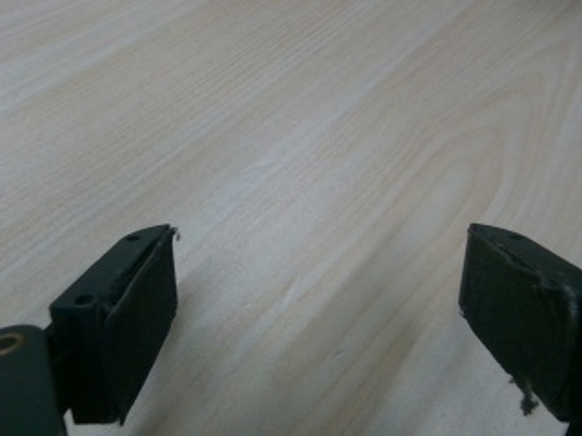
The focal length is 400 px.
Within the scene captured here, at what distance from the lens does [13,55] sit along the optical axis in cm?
14.3

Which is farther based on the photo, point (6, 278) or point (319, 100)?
point (319, 100)

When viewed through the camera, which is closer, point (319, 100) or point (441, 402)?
point (441, 402)

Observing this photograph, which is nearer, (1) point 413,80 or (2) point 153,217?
(2) point 153,217

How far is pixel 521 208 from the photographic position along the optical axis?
5.37 inches

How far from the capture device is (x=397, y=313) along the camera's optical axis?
11.3 cm

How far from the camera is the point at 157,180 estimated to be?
0.12 metres

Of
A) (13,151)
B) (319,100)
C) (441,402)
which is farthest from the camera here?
(319,100)

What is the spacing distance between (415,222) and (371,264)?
2.2 centimetres

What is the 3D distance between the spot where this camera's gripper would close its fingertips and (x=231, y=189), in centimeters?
3.5

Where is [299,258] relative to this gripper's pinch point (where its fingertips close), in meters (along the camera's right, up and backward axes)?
(-0.006, -0.005, -0.004)

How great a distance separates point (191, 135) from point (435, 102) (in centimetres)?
9.5

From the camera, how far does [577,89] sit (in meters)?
0.17

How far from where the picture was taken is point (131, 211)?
119 millimetres

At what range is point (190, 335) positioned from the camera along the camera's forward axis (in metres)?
0.10

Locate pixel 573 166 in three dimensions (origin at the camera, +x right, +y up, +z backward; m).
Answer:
(0.107, 0.020, -0.149)

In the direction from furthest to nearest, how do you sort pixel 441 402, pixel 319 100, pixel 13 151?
pixel 319 100 > pixel 13 151 > pixel 441 402

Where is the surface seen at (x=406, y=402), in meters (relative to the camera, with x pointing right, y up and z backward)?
(0.030, -0.048, -0.102)

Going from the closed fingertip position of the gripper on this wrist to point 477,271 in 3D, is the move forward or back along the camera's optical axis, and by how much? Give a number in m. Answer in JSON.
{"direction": "back", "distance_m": 0.026}

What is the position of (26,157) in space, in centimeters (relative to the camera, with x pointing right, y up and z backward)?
(-8.4, 1.9, -12.4)

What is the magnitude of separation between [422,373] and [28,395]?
0.300ft

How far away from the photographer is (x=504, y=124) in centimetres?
15.5

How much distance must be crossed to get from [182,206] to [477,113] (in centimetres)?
11.9

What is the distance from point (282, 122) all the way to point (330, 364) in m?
0.08

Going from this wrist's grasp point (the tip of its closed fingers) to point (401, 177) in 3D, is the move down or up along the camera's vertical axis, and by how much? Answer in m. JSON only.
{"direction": "up", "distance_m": 0.022}

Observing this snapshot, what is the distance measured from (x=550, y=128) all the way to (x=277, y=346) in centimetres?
13.8

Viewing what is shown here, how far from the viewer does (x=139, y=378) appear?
72 mm
